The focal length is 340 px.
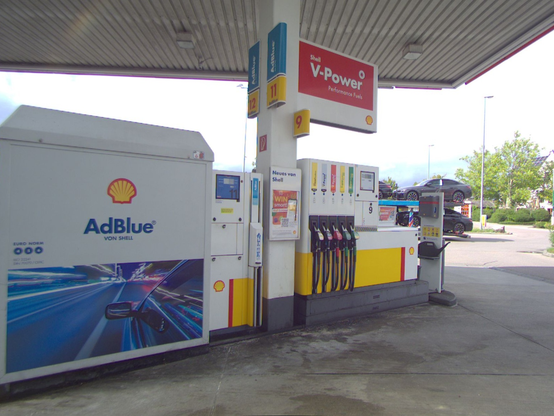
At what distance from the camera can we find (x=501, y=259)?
11.8m

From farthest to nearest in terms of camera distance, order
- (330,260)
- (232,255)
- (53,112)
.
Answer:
1. (330,260)
2. (232,255)
3. (53,112)

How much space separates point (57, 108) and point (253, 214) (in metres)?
2.14

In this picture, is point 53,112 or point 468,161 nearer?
point 53,112

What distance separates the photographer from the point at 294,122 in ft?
14.2

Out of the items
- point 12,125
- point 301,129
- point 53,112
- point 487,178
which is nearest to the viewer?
point 12,125

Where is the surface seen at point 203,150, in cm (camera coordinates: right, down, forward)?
(-77, -57, 358)

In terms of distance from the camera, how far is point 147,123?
132 inches

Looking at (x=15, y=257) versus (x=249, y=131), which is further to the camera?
(x=249, y=131)

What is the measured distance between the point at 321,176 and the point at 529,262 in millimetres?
10158

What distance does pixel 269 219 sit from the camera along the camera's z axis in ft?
13.7

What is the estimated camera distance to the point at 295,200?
14.4 feet

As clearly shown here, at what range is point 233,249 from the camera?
3945mm

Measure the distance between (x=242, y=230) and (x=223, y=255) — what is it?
0.36m

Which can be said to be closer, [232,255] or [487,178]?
[232,255]

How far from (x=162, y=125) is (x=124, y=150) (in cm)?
46

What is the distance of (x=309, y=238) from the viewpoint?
444cm

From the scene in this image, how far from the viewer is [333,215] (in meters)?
4.62

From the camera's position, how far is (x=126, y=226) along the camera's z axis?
10.6ft

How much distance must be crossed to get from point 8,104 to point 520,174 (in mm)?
67770

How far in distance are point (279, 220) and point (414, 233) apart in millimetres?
2752

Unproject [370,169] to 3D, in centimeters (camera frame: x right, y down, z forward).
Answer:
(139, -54, 502)

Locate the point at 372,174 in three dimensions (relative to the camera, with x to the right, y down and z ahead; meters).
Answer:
(1.43, -0.48, 5.08)
